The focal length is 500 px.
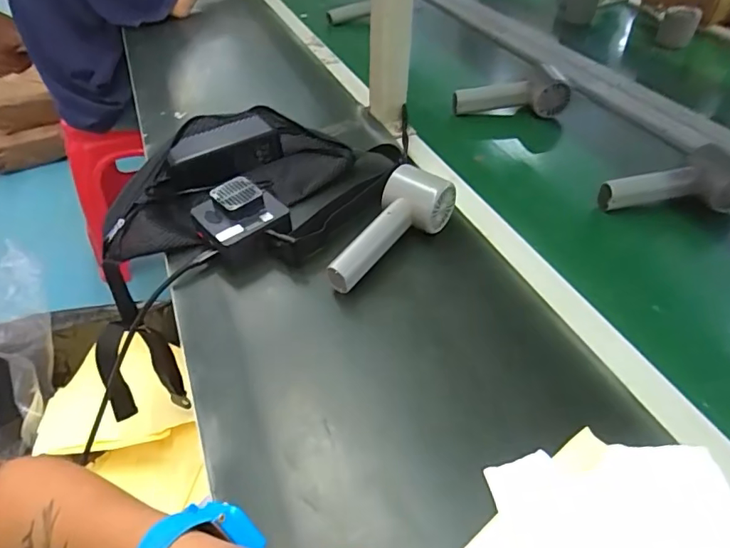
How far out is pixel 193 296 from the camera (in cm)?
47.2

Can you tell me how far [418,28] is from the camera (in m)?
1.02

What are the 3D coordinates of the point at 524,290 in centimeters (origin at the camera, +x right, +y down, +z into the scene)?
(14.1, 1.5, 44.0)

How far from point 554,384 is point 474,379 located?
60 mm

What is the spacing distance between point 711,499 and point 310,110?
2.065ft

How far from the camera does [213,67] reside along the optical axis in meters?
0.86

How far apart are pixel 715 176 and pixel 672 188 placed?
4.8 centimetres

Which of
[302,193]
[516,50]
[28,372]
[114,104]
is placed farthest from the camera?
[114,104]

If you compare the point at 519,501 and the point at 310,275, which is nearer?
the point at 519,501

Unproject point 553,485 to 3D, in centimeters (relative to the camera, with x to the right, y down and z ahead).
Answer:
(12.3, 13.7, 32.3)

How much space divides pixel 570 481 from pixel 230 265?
346 millimetres

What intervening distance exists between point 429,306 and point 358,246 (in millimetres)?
84

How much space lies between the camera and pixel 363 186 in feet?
1.77

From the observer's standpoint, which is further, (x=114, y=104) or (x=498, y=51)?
(x=114, y=104)

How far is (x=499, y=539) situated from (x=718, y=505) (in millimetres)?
139

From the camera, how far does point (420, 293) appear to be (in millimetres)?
445

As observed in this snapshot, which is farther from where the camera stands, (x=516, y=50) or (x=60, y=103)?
(x=60, y=103)

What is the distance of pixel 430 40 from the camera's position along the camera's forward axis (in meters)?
1.00

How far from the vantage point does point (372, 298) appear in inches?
17.72

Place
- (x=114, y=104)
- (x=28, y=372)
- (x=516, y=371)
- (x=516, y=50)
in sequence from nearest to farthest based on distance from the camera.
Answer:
(x=516, y=371), (x=28, y=372), (x=516, y=50), (x=114, y=104)

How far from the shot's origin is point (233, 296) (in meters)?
0.47

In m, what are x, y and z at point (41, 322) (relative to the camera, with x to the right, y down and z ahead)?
(-0.484, 0.072, 0.744)

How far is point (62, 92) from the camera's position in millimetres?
1124
